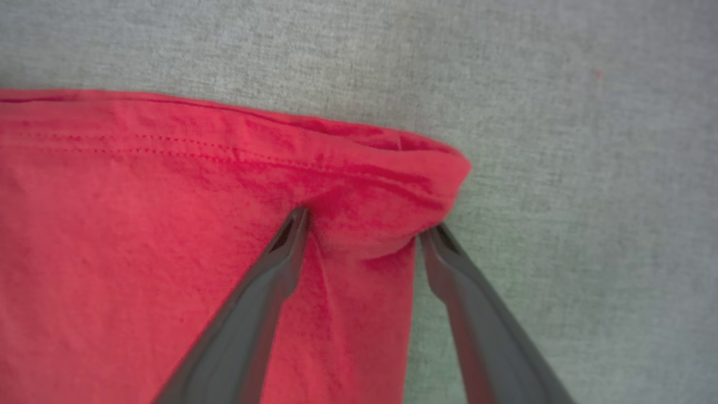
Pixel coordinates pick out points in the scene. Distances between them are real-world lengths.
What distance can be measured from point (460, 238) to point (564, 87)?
0.236 ft

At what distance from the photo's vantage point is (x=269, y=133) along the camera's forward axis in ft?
0.356

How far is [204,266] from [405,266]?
3.28 inches

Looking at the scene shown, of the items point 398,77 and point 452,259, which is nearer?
point 452,259

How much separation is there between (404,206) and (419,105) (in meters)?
0.040

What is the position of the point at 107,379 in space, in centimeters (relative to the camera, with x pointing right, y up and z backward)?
(-10.7, -7.7, -11.1)

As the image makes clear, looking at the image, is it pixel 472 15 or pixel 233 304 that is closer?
pixel 233 304

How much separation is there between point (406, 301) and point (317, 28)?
0.115 m

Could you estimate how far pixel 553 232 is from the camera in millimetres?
107

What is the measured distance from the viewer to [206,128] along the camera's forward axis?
4.31 inches

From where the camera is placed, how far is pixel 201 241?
114mm

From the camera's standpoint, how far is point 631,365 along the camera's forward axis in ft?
0.363

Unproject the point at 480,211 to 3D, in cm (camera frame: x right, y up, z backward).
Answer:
(4.8, -0.5, -10.9)

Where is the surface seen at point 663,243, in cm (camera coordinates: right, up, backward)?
(12.3, -1.8, -10.5)

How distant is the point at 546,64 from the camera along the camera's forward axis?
0.344 ft

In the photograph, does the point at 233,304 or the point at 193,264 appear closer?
the point at 233,304

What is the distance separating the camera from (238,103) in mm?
109

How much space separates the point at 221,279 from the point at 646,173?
0.176 m

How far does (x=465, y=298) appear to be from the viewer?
71 mm

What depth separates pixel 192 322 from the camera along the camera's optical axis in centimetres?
11.2

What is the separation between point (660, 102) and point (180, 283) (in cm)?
20.9
